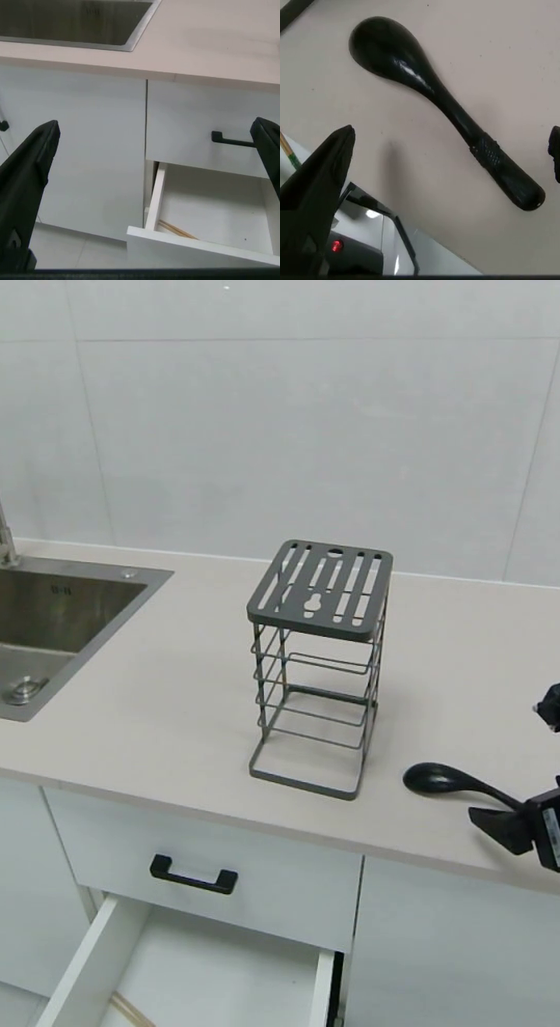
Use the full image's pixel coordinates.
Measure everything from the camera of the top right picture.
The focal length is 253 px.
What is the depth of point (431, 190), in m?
0.162
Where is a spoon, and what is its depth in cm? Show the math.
Pixel: (445, 113)
Endpoints: (358, 25), (544, 192)
Apparent size = sqrt((544 - 358)^2 + (192 - 25)^2) = 250 px
True size: about 16.1 cm
Distance = focal length * true size / apparent size = 253 * 16.1 / 250 = 16.3 cm
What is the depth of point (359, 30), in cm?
16.5
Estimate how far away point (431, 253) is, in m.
0.740
